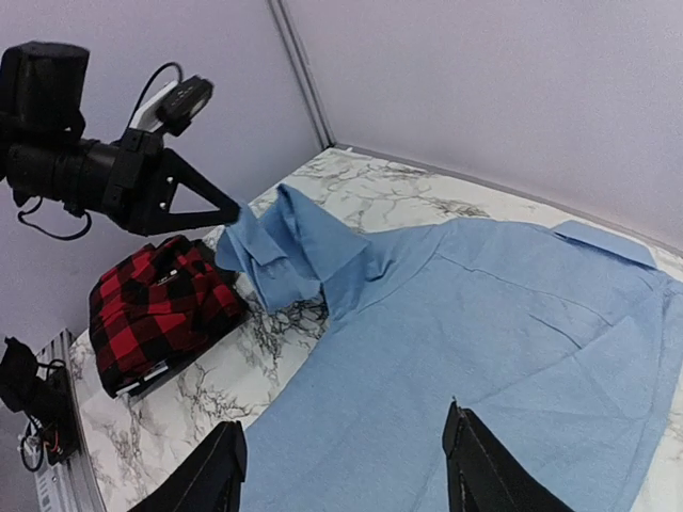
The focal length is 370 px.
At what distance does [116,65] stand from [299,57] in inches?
15.36

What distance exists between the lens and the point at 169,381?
17.38 inches

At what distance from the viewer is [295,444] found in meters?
0.333

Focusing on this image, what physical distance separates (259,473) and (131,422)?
211 millimetres

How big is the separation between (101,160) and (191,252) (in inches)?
12.65

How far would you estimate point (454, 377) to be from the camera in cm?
33.5

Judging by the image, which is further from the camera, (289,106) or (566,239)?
(289,106)

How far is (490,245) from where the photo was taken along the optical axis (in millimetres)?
439

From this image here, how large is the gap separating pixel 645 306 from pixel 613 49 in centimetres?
29.1

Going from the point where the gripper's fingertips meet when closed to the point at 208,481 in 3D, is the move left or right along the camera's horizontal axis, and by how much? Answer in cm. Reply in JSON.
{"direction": "left", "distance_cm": 3.0}

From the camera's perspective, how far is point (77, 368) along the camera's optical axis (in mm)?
512

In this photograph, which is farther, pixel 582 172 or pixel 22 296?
pixel 22 296

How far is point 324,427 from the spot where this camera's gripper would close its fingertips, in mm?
274

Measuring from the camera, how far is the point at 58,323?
60.8 cm

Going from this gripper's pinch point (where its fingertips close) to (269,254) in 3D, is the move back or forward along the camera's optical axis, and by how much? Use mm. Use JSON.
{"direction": "forward", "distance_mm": 225}

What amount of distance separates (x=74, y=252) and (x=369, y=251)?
569 millimetres

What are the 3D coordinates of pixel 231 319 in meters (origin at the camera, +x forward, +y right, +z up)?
(0.471, -0.135, -0.088)

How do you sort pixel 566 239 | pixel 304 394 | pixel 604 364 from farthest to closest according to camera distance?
1. pixel 566 239
2. pixel 304 394
3. pixel 604 364

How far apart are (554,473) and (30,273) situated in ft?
2.772

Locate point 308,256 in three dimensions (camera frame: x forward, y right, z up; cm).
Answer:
(42.5, -2.7, -0.4)

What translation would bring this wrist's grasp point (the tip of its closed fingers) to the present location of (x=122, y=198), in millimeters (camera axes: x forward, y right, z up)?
(138, -151, 90)

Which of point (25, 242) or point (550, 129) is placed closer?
point (550, 129)

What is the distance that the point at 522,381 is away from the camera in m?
0.304

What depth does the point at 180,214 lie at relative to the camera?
0.275 m

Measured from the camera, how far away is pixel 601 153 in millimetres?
378

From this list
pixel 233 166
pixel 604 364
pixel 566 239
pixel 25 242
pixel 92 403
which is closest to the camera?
pixel 604 364

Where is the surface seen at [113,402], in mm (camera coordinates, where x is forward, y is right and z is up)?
(435, -315, -215)
